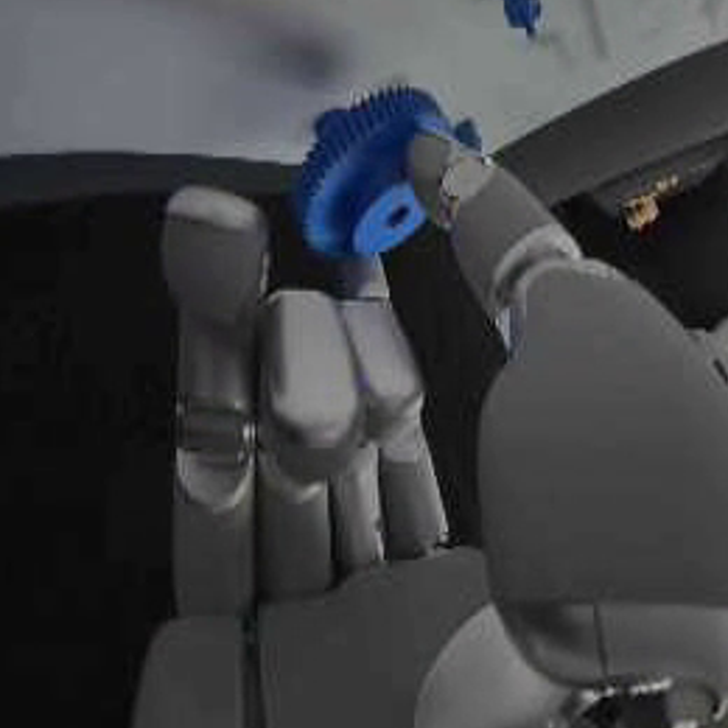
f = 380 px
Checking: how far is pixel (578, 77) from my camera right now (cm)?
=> 17.9 cm
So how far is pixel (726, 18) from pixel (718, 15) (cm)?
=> 1.0 cm
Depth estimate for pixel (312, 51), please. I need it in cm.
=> 12.3 cm
